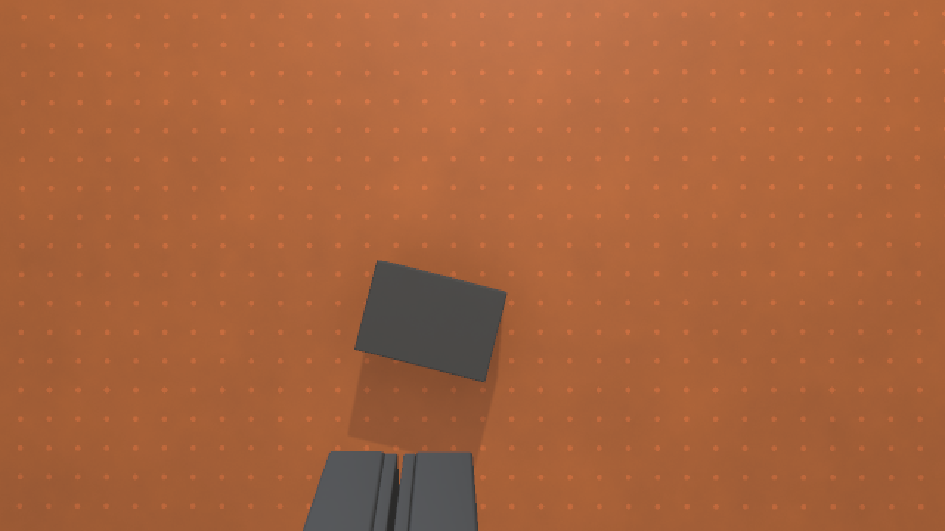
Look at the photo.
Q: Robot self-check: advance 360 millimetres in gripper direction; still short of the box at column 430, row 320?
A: Nope
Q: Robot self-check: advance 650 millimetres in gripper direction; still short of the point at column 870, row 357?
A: Nope
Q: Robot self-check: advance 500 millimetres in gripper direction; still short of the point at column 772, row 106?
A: Nope
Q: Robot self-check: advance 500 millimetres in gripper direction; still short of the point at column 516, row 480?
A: Nope
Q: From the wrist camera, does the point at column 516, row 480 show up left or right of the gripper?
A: right
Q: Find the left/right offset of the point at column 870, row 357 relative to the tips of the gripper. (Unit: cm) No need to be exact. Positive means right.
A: 27
